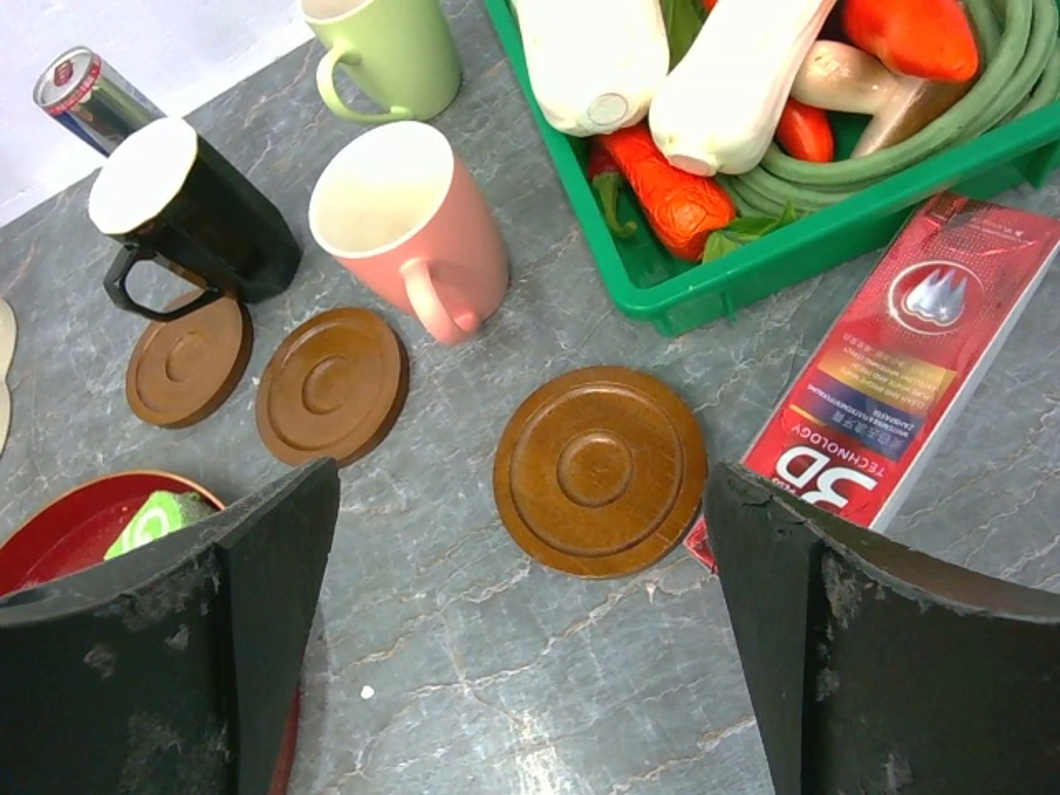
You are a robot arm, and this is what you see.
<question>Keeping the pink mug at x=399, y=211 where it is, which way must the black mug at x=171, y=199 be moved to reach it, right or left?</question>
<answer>right</answer>
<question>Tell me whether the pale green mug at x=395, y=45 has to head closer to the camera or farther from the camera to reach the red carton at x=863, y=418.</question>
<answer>closer</answer>
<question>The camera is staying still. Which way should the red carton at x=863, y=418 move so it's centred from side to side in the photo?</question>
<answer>left</answer>
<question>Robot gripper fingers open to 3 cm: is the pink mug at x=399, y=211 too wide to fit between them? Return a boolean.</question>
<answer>true</answer>
